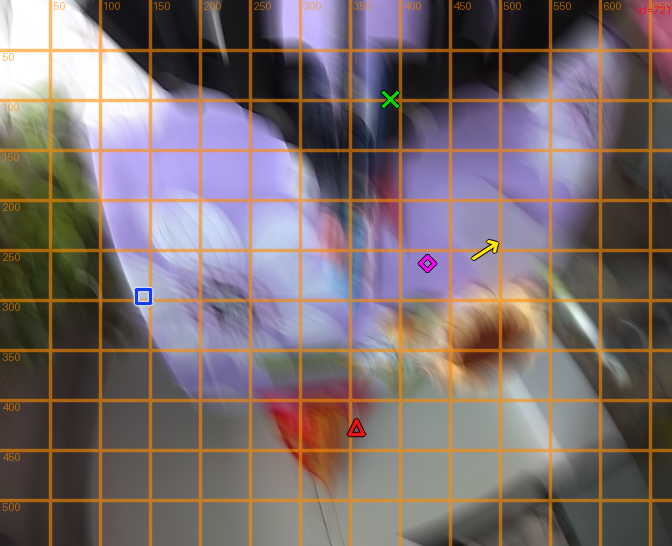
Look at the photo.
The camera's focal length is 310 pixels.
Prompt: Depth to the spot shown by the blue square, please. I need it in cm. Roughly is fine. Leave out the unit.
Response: 28

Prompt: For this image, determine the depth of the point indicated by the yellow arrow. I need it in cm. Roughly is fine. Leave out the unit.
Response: 23

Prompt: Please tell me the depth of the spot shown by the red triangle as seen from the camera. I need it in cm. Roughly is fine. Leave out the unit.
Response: 62

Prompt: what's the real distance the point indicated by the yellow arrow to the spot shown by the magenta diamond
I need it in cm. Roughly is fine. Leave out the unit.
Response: 12

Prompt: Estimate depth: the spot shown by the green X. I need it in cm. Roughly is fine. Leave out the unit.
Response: 7

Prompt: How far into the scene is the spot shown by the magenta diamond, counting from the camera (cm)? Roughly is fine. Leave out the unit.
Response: 34

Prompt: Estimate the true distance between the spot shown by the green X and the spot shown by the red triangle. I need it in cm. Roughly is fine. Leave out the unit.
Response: 68

